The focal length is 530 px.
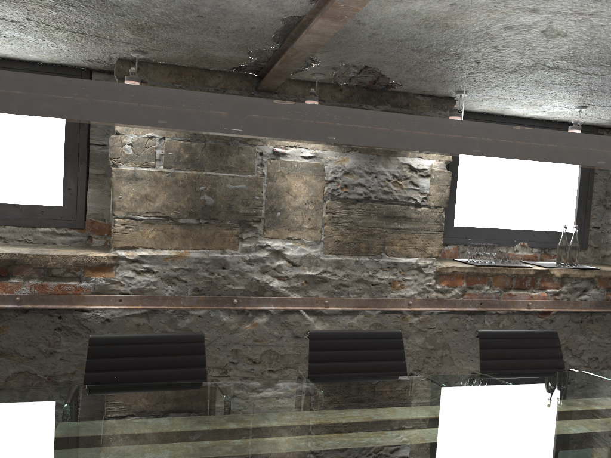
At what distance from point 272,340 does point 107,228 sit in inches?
48.5

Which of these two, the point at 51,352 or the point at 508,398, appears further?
the point at 51,352

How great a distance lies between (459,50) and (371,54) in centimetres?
40

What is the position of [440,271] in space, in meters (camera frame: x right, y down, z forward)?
(0.88, 0.28, 3.44)

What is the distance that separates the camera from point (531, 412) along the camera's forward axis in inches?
77.3

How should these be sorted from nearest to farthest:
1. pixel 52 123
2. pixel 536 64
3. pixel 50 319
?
pixel 536 64, pixel 50 319, pixel 52 123

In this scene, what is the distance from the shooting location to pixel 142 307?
2.95m

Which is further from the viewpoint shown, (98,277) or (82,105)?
(98,277)

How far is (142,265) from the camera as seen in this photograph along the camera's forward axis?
298cm

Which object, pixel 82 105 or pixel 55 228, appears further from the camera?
pixel 55 228

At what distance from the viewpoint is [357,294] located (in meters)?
3.32

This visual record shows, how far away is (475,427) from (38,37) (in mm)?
2585

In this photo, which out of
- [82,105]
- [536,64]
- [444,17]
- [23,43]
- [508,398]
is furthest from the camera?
[23,43]

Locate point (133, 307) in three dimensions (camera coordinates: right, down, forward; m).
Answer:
(-0.95, 0.43, 2.93)

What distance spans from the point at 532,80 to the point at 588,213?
180 cm

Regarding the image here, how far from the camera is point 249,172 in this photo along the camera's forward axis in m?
3.11

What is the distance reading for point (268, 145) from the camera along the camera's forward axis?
10.2ft

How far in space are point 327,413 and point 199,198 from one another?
1.60 metres

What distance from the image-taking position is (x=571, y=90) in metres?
3.00

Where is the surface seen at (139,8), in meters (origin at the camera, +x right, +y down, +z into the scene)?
(-0.65, -0.86, 2.06)

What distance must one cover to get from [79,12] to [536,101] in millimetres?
2674

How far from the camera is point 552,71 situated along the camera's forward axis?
2615 mm

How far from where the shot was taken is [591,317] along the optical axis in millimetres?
3790
